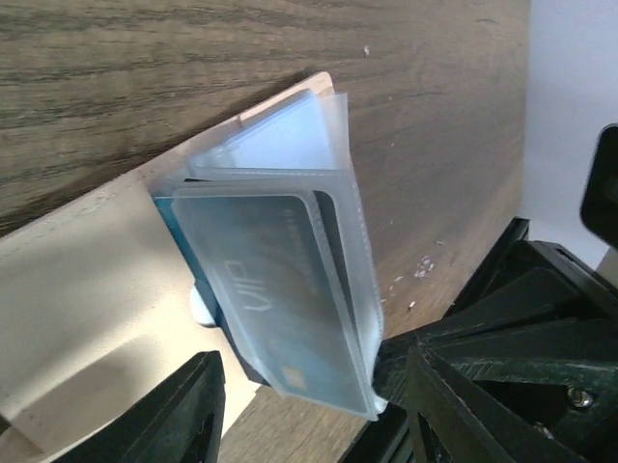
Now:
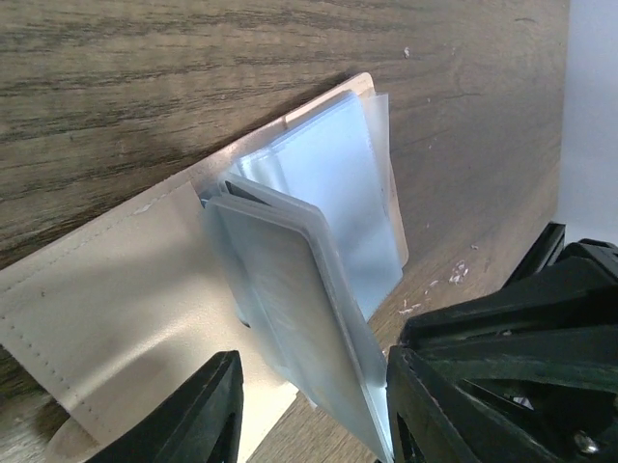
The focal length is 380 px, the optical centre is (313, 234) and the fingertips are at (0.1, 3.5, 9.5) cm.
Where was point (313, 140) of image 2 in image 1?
[269, 139]
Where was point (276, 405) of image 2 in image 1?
[236, 404]
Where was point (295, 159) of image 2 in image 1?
[252, 158]
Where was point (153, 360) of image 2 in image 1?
[109, 365]
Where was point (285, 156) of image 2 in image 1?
[240, 155]
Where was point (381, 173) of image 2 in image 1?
[342, 170]
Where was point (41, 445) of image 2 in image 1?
out of view
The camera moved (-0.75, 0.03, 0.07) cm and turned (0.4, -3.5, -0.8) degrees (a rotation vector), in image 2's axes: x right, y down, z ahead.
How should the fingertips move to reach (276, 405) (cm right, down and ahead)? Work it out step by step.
Match in image 1: (236, 404)
Lens distortion: small
Corrected for the turn = (236, 404) rotated by (-0.4, 3.5, 0.8) degrees = (257, 404)
Parallax in x = 257 - 276 = -19 px
Pixels from centre = 257 - 313 = -56 px
Depth = (focal length * move right - pixels from centre * move ahead) / parallax = (380 * (-0.75) - (-56) * 0.07) / (-19) = (-285 - (-3.92)) / (-19) = -281.08 / (-19) = 14.8 cm
Right of the camera = (x - centre x) * depth / focal length = (276 - 313) * 14.8 / 380 = -1.4 cm
Down from the camera = (y - centre y) * depth / focal length = (405 - 234) * 14.8 / 380 = 6.7 cm
From the fingertips = (right, down, depth) - fingertips = (-1.4, 6.7, 14.8) - (0.1, 3.5, 9.5) = (-1.5, 3.2, 5.3) cm
Between the fingers? no
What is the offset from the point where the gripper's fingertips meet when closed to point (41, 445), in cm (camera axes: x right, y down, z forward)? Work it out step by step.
Match in image 1: out of view, so can't triangulate
Depth ~ 9.3 cm
Right of the camera = (x - centre x) * depth / focal length = (41 - 313) * 9.3 / 380 = -6.7 cm
Down from the camera = (y - centre y) * depth / focal length = (445 - 234) * 9.3 / 380 = 5.2 cm
From the fingertips = (right, down, depth) - fingertips = (-6.7, 5.2, 9.3) - (0.1, 3.5, 9.5) = (-6.8, 1.7, -0.2) cm
Between the fingers? no
